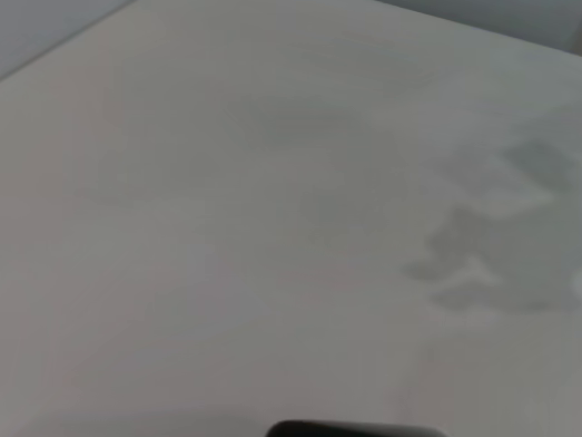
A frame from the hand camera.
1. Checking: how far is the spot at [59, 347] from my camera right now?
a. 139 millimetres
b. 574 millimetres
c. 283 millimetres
c
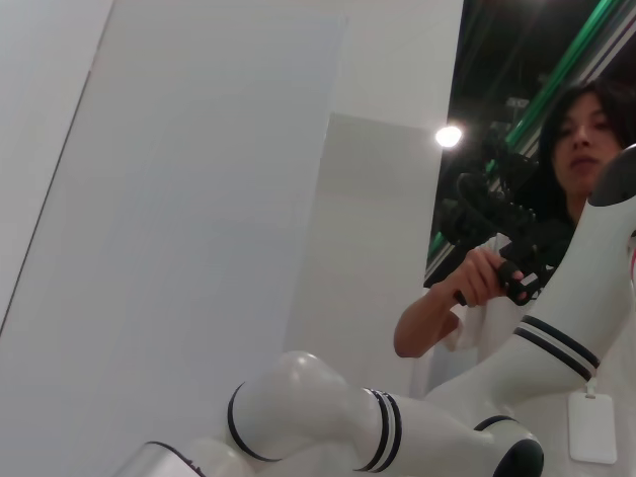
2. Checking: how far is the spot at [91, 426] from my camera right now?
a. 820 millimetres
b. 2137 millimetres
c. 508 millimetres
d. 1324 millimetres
a
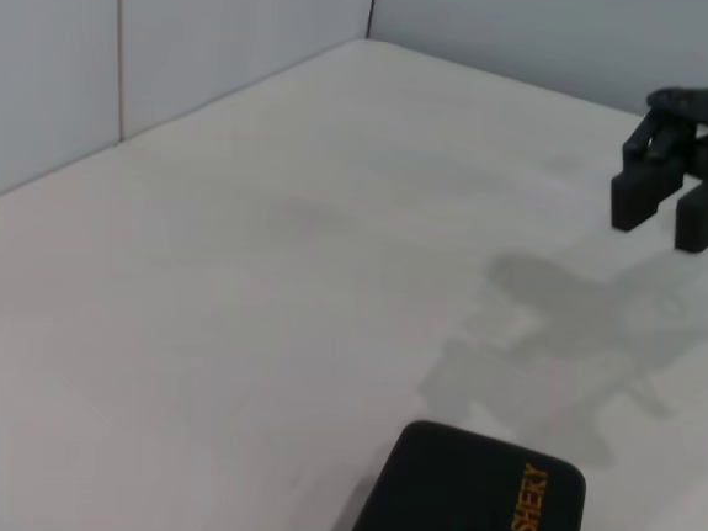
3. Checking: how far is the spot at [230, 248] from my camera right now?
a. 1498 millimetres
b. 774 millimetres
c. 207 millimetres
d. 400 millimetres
d
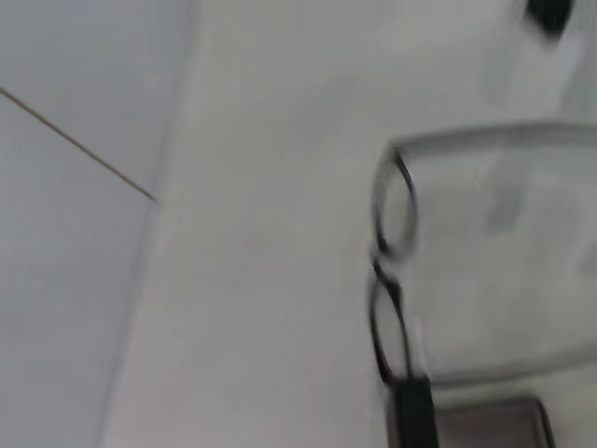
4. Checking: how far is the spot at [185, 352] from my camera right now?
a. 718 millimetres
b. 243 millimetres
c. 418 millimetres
c
